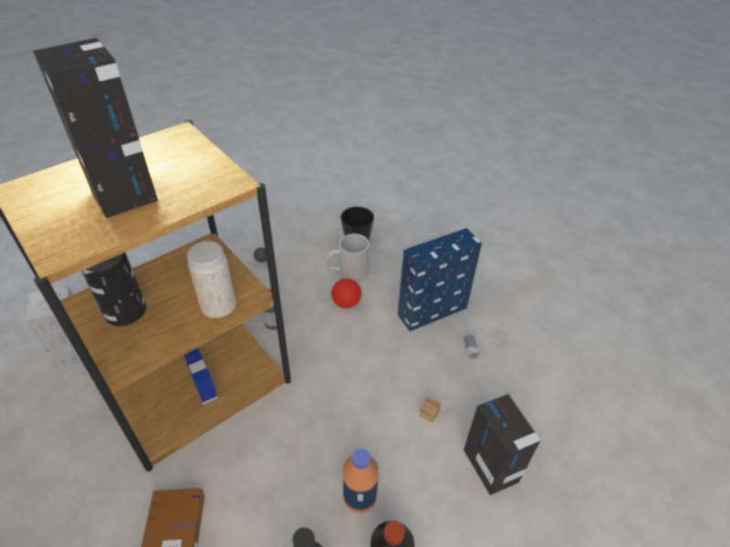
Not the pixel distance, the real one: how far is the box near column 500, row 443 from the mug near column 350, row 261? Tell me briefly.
Roughly 0.59 m in a straight line.
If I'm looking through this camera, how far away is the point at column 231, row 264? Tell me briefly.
Estimated at 1.05 m.
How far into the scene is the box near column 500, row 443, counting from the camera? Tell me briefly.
Estimated at 0.91 m.
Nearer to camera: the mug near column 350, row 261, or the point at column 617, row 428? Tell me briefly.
The point at column 617, row 428 is the nearer one.
